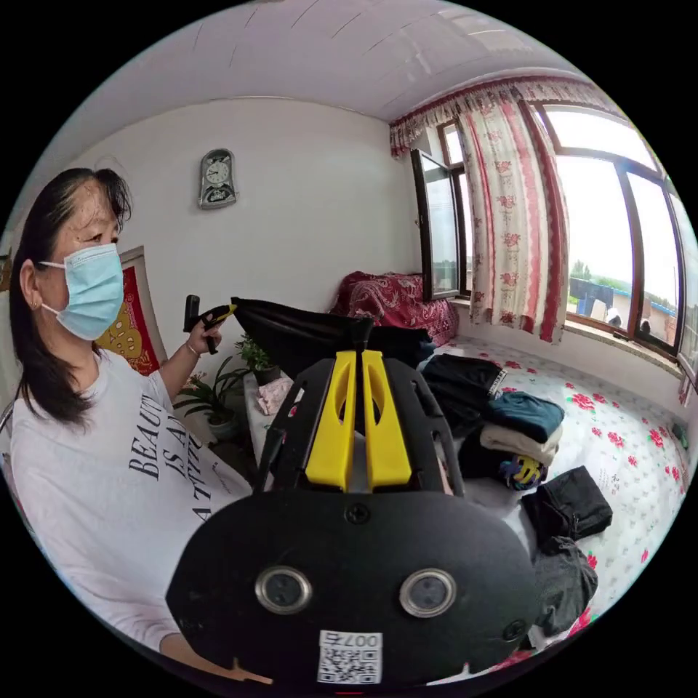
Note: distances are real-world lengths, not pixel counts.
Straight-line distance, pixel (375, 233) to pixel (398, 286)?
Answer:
0.67 meters
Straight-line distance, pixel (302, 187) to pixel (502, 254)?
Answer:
1.85 meters
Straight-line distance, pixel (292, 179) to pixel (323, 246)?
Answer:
0.70 meters
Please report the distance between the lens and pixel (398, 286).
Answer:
1.76 meters
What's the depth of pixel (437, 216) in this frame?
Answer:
1.74 meters
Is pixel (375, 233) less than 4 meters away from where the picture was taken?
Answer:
yep
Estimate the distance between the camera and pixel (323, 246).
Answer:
1.70 meters
